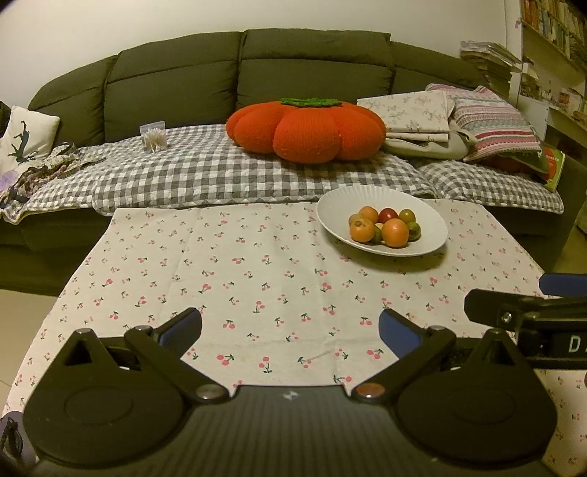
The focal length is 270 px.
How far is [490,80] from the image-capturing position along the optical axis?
84.8cm

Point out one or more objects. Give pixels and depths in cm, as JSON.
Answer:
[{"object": "cherry-print cloth", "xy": [256, 279], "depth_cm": 34.6}, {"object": "big orange pumpkin cushion", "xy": [304, 130], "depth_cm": 47.1}, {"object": "striped pillow", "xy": [495, 125], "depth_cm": 57.0}, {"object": "white ribbed plate", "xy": [429, 220], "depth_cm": 41.6}, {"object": "dark green sofa", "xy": [176, 77], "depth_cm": 82.8}, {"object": "checked blanket", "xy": [190, 172], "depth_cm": 50.1}]

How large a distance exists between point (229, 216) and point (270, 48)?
79.0cm

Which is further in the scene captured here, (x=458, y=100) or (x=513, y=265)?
(x=458, y=100)

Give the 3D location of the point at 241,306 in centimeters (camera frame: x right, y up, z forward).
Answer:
(-5.7, -7.0, 31.1)

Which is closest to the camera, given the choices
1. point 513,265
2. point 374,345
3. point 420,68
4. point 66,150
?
point 374,345

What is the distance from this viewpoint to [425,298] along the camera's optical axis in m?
0.314

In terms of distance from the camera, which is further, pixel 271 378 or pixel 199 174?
pixel 199 174

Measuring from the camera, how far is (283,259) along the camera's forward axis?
1.226ft

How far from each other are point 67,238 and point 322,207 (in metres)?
0.607

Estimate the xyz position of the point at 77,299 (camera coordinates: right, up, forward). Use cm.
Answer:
(-29.9, -7.5, 29.6)

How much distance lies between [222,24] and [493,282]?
1319 mm

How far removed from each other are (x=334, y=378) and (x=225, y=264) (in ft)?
0.702

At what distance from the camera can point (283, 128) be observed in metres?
0.475

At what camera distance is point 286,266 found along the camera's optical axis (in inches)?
14.25

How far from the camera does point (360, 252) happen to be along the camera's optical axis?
391mm

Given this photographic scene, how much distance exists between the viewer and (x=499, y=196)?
54.1 cm

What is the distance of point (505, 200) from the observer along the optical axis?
0.539 metres
